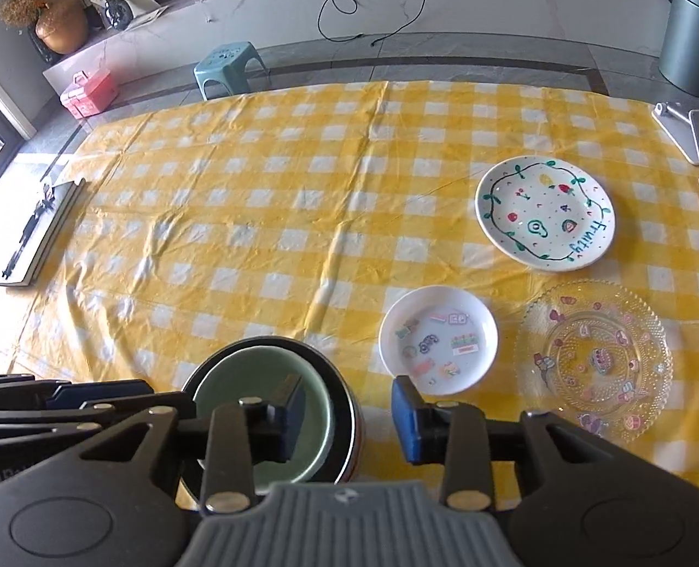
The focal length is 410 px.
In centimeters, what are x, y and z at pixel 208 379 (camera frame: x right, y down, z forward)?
(-9.4, 6.4, 25.7)

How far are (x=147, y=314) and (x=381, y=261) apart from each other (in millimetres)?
264

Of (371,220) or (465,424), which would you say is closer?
(465,424)

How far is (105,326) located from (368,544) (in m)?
0.48

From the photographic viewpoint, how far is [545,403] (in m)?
0.28

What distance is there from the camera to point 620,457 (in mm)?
61

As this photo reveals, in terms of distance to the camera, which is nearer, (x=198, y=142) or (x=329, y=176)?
(x=329, y=176)

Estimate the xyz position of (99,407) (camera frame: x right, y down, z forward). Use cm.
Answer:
(-8.9, 4.4, 12.2)

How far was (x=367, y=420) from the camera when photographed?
1.037ft

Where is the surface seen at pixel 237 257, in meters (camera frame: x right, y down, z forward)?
(-0.121, -0.029, 0.430)

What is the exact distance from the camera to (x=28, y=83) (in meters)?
1.70

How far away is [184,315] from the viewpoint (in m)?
0.41

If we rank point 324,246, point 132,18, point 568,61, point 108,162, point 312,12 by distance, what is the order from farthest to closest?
1. point 132,18
2. point 312,12
3. point 568,61
4. point 108,162
5. point 324,246

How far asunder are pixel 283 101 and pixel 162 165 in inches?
8.16

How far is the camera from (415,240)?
1.287 feet

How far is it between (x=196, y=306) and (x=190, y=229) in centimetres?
11.3

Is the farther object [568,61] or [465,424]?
[568,61]

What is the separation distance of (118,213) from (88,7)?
207.9 centimetres

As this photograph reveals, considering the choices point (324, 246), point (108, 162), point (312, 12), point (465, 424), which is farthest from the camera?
point (312, 12)

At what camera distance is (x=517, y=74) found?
111.2 cm

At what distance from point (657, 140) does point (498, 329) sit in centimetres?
35.2

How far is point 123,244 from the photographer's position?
0.49 metres

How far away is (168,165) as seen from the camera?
55.3 centimetres
